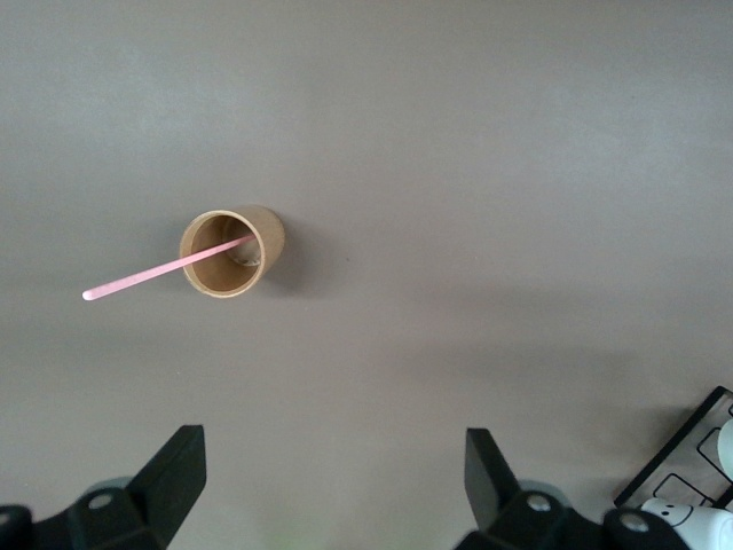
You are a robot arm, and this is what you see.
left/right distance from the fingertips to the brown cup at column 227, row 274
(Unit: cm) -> left 13.9 cm
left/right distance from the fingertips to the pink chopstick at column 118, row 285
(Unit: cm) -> left 17.6 cm
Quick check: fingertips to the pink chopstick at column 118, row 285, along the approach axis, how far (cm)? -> 17.3 cm
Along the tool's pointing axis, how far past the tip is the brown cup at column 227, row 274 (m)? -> 0.319 m
